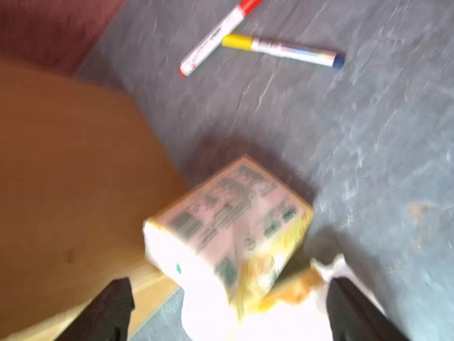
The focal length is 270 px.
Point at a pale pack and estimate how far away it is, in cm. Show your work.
Pixel: (229, 226)
Endpoints: (182, 286), (273, 176)
Size in the image = √((273 - 182)² + (286 - 176)²) = 143 px
Real size ≈ 12.0 cm
Distance from the camera = focal length · real size / size in the image = 270 · 12.0 / 143 = 22.7 cm
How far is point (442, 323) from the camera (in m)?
0.21
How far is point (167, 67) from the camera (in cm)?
38.7
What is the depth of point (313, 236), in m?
0.26
